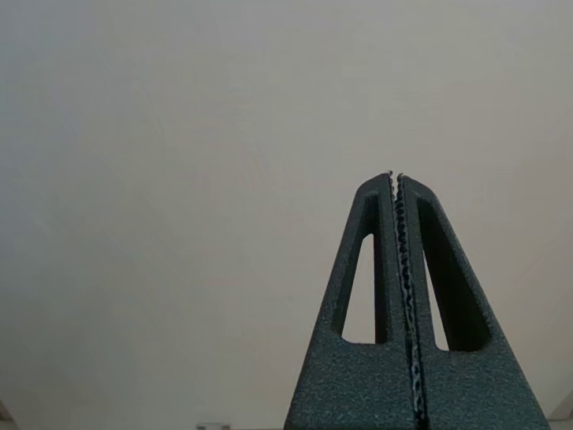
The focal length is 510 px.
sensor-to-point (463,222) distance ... 0.562 m
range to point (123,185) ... 0.572 m
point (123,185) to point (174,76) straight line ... 0.145 m
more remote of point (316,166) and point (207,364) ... point (207,364)
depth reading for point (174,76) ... 0.491 m
